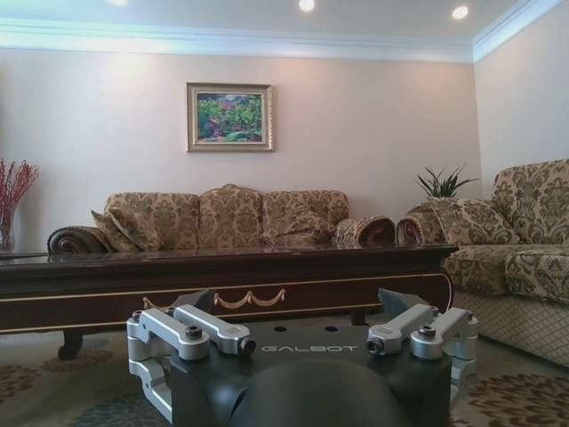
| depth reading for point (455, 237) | 1.89 m. |
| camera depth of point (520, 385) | 1.19 m. |
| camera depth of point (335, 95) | 3.34 m. |
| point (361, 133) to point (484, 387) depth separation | 2.17 m. |
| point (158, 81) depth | 3.11 m. |
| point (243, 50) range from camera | 3.23 m. |
